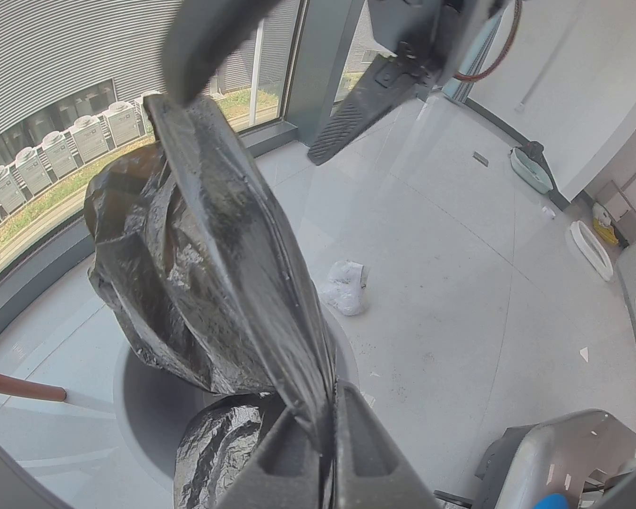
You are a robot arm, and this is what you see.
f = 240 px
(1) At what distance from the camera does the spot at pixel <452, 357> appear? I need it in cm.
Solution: 50.6 centimetres
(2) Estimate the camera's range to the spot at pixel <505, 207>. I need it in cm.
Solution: 101.7 centimetres
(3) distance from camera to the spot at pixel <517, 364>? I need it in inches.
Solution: 20.7 inches
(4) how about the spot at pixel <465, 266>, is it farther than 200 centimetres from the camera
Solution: no
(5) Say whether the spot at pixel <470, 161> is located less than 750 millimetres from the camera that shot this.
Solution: no
